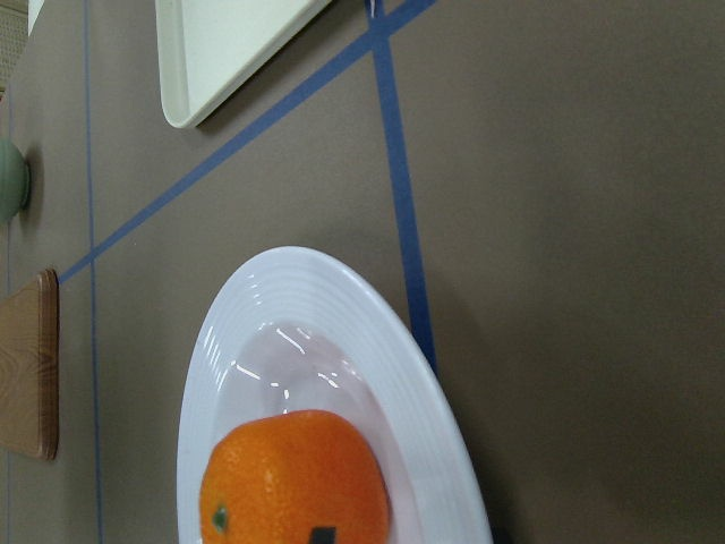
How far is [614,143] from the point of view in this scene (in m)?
0.156

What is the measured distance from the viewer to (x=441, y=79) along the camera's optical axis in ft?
0.672

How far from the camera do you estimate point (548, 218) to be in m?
0.171

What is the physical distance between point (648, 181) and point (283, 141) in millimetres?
187

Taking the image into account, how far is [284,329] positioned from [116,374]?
0.983ft

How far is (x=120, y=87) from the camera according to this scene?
0.471m

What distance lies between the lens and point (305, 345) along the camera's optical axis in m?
0.217

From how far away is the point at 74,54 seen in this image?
585mm

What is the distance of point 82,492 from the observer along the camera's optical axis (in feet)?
1.675

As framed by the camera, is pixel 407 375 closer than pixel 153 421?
Yes

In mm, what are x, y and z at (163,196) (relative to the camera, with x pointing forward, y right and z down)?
(393, -150, -55)

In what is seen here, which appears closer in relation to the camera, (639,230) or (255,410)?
(639,230)

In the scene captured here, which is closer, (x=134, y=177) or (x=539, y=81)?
(x=539, y=81)

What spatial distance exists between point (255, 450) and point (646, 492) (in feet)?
0.391

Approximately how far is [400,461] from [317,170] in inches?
5.69

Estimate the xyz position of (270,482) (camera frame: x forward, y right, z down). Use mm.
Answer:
(167, -30, 68)

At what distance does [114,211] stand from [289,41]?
0.272 metres

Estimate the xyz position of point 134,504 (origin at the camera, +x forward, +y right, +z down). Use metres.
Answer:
(0.413, -0.182, 0.186)

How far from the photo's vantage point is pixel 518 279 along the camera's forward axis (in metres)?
0.178

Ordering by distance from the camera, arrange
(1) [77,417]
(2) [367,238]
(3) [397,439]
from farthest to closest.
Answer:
1. (1) [77,417]
2. (2) [367,238]
3. (3) [397,439]

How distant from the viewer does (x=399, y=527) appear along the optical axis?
0.596ft

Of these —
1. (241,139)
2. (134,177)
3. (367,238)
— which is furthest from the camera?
(134,177)

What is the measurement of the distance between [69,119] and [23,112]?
0.846 feet
